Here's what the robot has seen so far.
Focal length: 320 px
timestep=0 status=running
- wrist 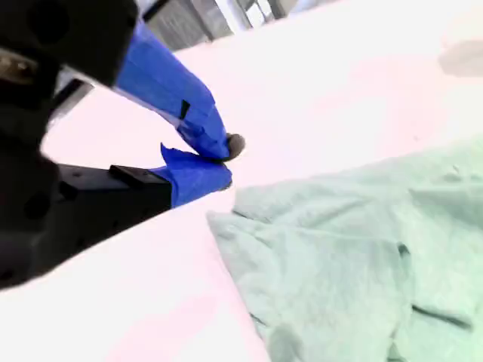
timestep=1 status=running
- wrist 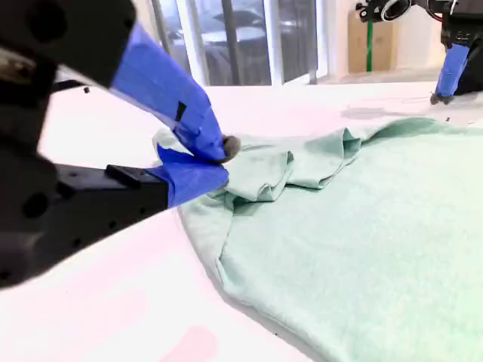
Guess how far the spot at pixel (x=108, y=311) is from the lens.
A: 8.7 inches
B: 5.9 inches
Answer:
B
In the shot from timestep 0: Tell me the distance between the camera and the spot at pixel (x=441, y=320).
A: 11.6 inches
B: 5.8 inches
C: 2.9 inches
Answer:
B
